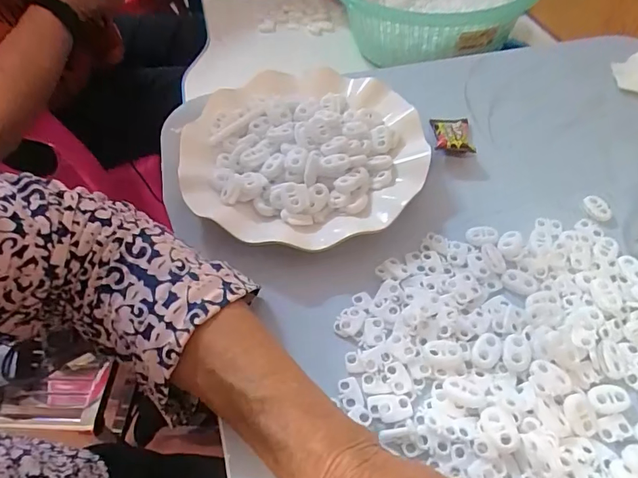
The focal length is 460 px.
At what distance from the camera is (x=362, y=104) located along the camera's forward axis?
379 mm

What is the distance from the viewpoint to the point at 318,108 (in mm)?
371

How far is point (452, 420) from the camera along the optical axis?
0.24 meters

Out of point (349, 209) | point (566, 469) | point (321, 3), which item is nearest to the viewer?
point (566, 469)

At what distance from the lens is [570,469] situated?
227mm

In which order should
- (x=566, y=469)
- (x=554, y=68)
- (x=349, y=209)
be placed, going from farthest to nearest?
(x=554, y=68), (x=349, y=209), (x=566, y=469)

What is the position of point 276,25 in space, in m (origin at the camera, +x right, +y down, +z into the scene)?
(-0.064, -0.315, 0.678)

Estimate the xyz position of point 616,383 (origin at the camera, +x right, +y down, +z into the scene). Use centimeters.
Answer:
(16.7, 8.1, 25.7)

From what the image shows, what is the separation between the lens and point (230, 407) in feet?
0.72

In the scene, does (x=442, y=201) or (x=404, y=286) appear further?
(x=442, y=201)

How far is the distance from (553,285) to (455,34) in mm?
310

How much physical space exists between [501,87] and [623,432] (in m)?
0.30

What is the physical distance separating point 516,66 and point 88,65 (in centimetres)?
74.5

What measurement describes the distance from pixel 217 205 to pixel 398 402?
0.582ft

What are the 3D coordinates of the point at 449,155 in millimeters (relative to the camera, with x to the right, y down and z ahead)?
(103, -66, 363)

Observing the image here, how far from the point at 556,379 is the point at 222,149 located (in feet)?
0.90

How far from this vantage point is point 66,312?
0.909 ft

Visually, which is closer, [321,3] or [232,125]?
[232,125]

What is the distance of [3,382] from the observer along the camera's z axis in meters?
0.76

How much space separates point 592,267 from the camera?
301 mm

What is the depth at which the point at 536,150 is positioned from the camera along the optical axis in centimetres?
37.4

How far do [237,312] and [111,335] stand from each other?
0.239 feet

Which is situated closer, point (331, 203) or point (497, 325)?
point (497, 325)
